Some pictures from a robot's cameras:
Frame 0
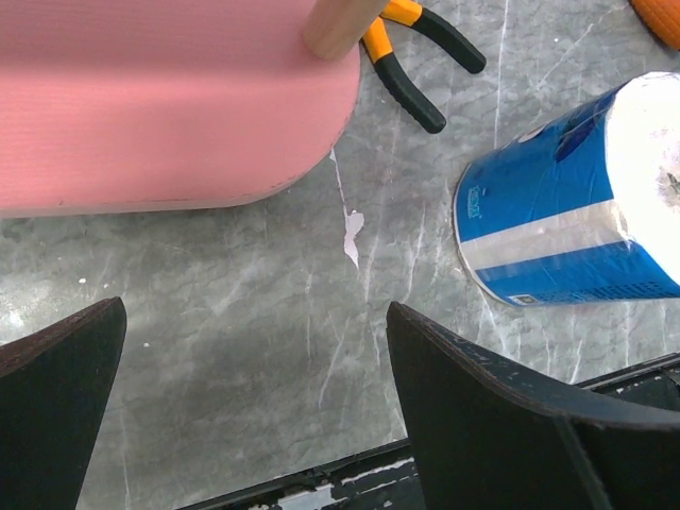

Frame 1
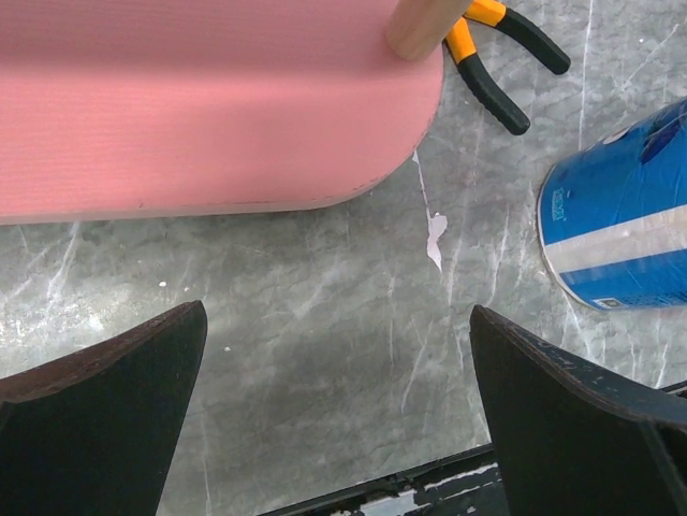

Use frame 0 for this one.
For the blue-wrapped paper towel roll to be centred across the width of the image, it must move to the left.
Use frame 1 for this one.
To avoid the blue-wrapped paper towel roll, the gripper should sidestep left.
